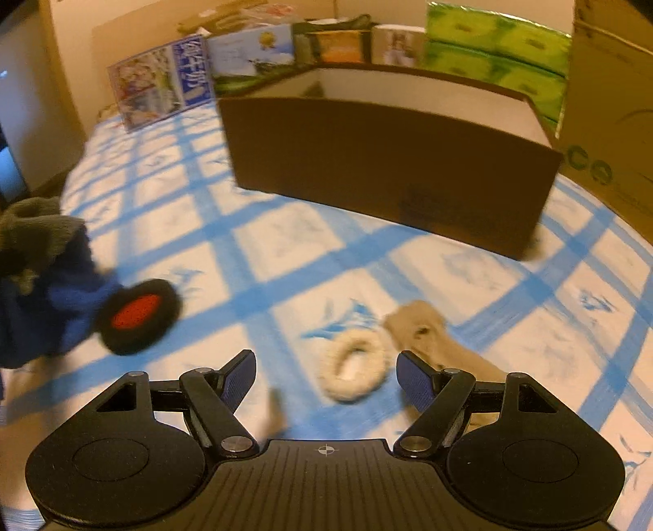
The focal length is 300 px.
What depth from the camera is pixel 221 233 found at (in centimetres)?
30.2

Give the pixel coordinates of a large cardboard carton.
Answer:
(612, 101)

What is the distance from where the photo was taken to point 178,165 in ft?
1.427

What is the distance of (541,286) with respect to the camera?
22.8 cm

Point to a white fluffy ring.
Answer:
(353, 374)

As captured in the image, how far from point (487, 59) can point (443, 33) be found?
0.092m

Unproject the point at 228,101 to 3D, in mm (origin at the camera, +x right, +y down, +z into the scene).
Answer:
(-102, -190, 271)

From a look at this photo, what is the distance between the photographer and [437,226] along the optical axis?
27.2cm

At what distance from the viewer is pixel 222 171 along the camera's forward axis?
399 mm

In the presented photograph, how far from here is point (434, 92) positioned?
37.1 centimetres

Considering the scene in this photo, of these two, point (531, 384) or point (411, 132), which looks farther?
point (411, 132)

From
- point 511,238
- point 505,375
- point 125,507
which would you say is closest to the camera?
point 125,507

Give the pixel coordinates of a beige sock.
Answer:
(433, 331)

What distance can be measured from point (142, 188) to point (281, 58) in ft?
1.719

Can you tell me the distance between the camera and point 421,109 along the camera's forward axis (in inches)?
15.77

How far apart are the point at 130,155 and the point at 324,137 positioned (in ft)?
1.698

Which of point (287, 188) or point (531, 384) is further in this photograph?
point (287, 188)

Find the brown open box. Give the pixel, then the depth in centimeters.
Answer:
[388,171], 25.5 centimeters

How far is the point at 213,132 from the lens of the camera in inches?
20.69

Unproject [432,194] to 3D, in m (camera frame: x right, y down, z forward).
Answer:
(0.094, -0.077, 0.250)

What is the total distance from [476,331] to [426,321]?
0.045 metres
